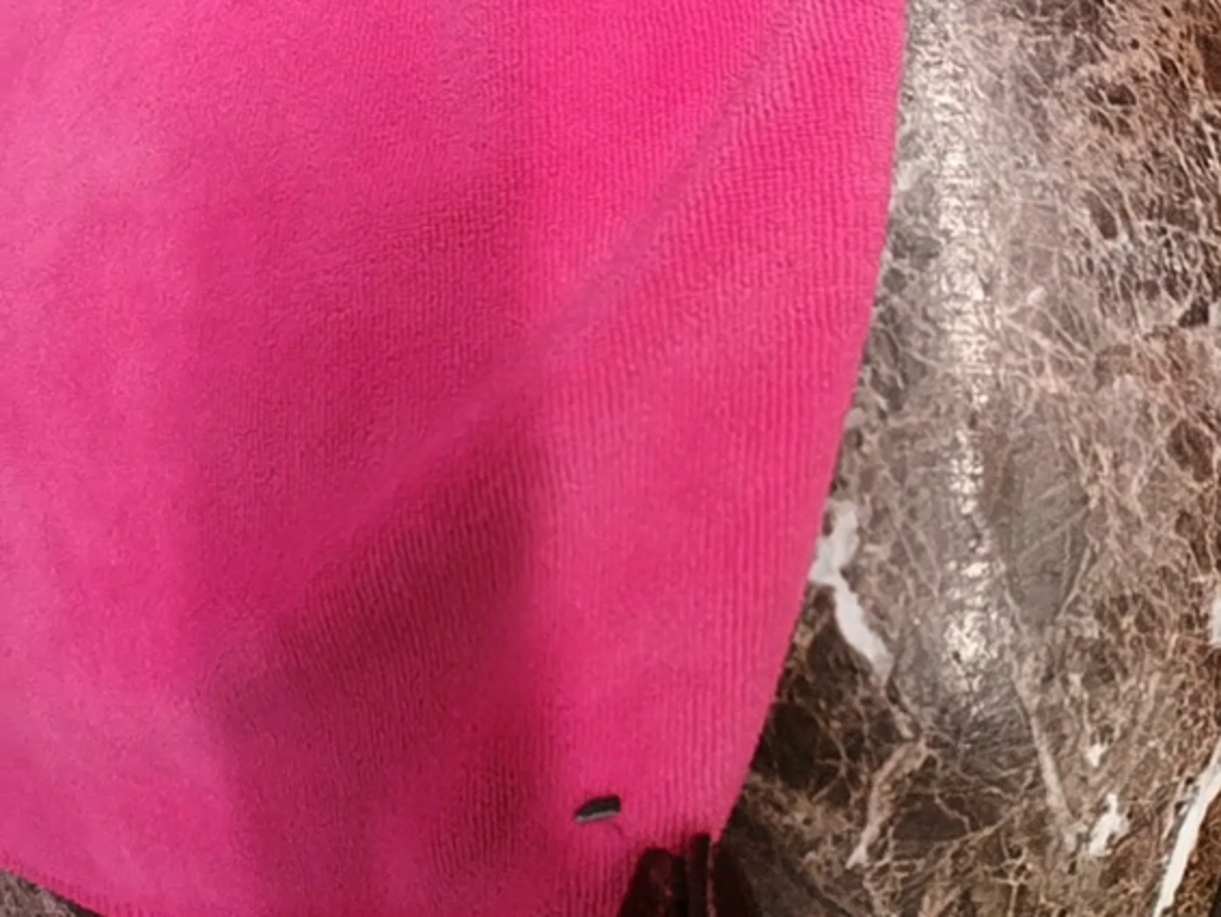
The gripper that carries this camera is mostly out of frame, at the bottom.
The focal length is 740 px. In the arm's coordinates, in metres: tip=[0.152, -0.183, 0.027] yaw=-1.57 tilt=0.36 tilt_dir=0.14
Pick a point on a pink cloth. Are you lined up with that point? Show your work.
Pink cloth: at (438, 290)
Where the gripper would land: (692, 830)
Offset right in the image ≈ -0.035 m
Offset up in the image ≈ 0.081 m
Image right, in the arm's axes = (cos(yaw), sin(yaw)) = (cos(-1.57), sin(-1.57)) = (0.001, -1.000)
Image up, in the arm's axes = (-sin(yaw), cos(yaw)) = (1.000, 0.001)
Move = offset right * image right + offset up * image up = -0.035 * (0.001, -1.000) + 0.081 * (1.000, 0.001) = (0.081, 0.035) m
Target = tip + move = (0.152, -0.183) + (0.081, 0.035) = (0.233, -0.148) m
Length of the move = sqrt(0.081^2 + 0.035^2) = 0.088 m
Lined up (within 0.02 m)? 0.088 >= 0.02, so no
